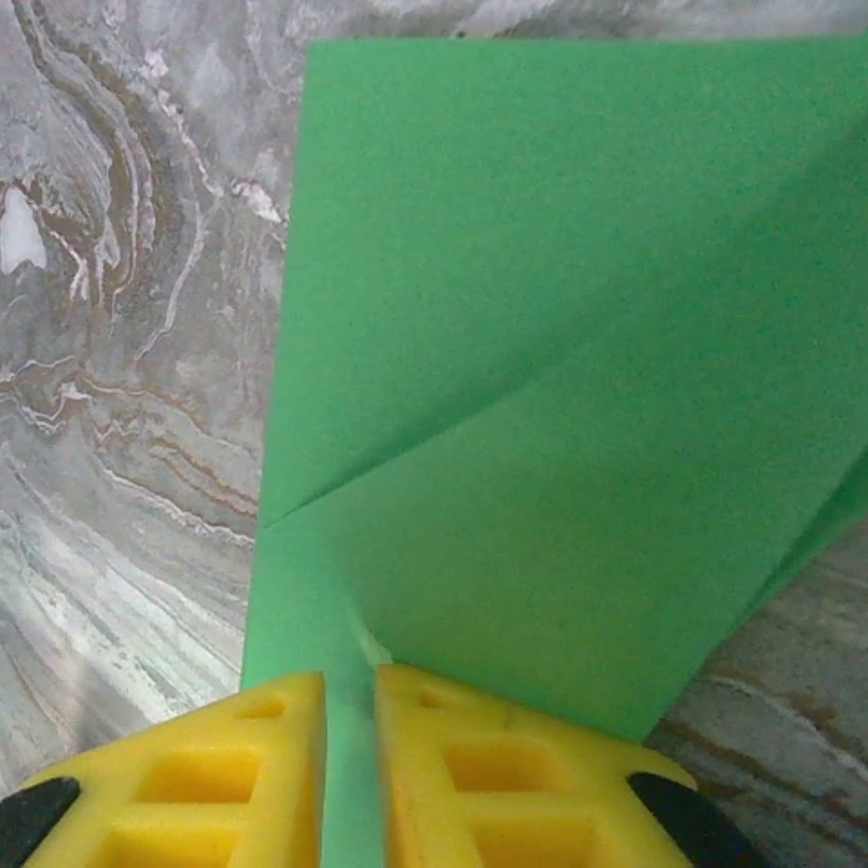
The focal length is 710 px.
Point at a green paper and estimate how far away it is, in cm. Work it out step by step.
Position in the image: (601, 348)
Edges: (584, 44), (584, 720)
Apparent size = 720 - 44 = 676 px
Actual size ≈ 6.6 cm
Depth = focal length * actual size / apparent size = 710 * 6.6 / 676 = 6.9 cm
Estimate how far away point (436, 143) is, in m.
0.075
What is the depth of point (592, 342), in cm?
6.7
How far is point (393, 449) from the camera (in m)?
0.086
